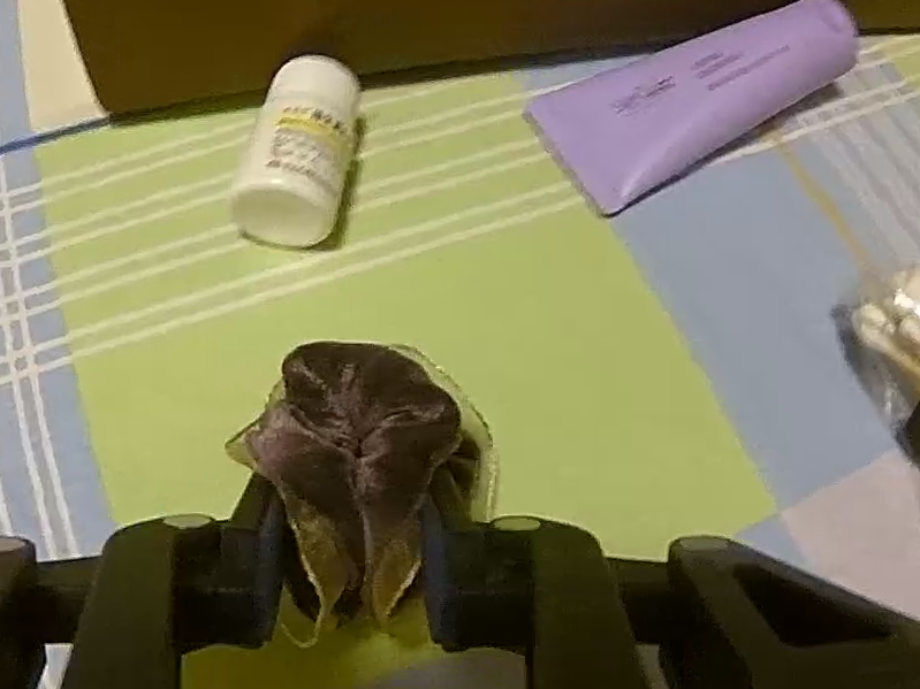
(1) Of the purple packet @ [625, 129] and the small white pill bottle @ [293, 170], how many sit further right in the photo than the small white pill bottle @ [293, 170]: one or none?
Solution: One.
(2) Would 'it's to the right of the purple packet @ [625, 129]' be a correct hint for locating the small white pill bottle @ [293, 170] in this photo?
Solution: No.
